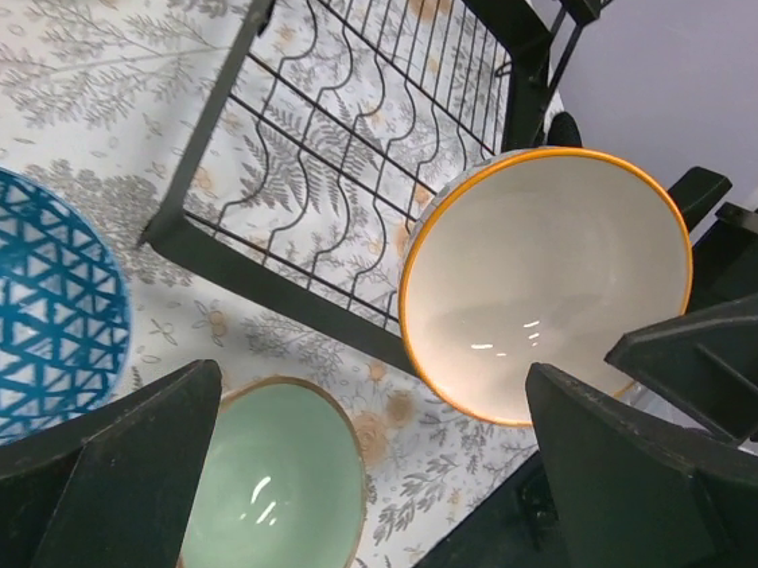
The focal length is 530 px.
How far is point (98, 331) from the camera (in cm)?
22.7
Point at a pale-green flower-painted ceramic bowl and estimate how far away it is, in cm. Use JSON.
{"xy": [272, 537], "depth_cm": 29.4}
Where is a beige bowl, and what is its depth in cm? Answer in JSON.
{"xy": [551, 252], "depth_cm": 21.7}
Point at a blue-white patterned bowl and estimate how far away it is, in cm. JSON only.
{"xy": [42, 291], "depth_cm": 23.5}
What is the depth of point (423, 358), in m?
0.208
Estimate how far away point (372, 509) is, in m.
0.391
